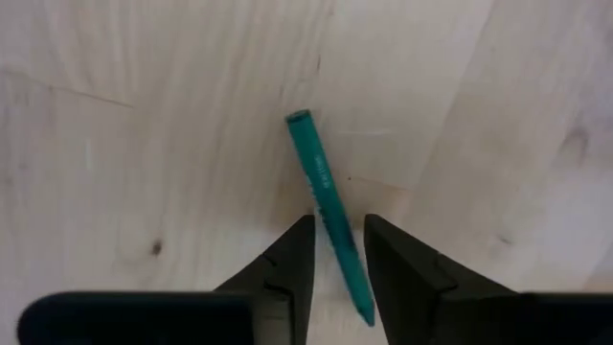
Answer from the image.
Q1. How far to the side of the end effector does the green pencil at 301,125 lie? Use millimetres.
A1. Left by 12mm

